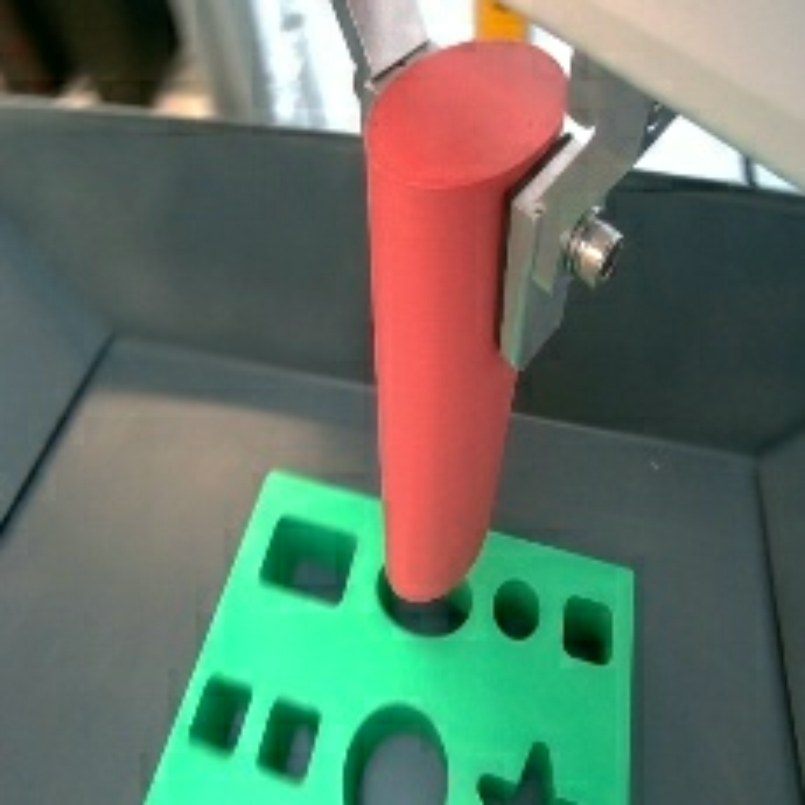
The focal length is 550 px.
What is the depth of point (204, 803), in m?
0.266
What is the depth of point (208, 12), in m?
0.370
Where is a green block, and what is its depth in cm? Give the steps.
Pixel: (306, 649)
Opposite edges: (201, 654), (631, 654)
Apparent size = 631 - 201 = 430 px
Real size ≈ 23.5 cm
Distance from the camera = focal length · real size / apparent size = 550 · 23.5 / 430 = 30.1 cm
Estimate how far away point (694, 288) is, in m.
0.353
